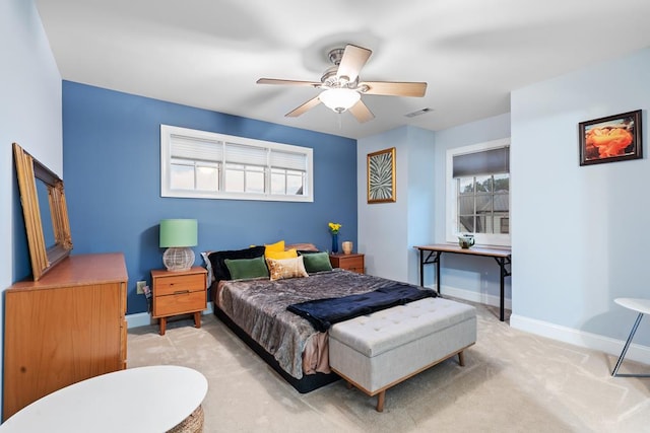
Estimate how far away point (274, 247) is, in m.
4.09
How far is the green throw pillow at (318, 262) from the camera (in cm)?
395.3
